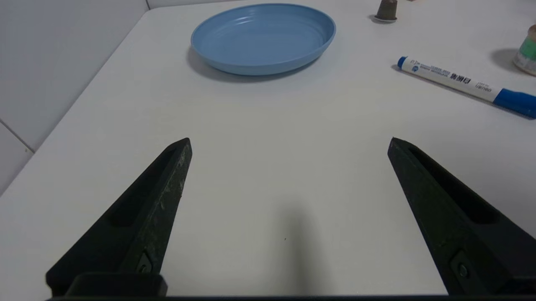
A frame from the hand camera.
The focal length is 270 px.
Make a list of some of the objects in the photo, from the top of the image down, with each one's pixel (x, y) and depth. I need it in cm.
blue plate: [261, 39]; 39.8 cm
blue and white marker: [523, 103]; 25.2 cm

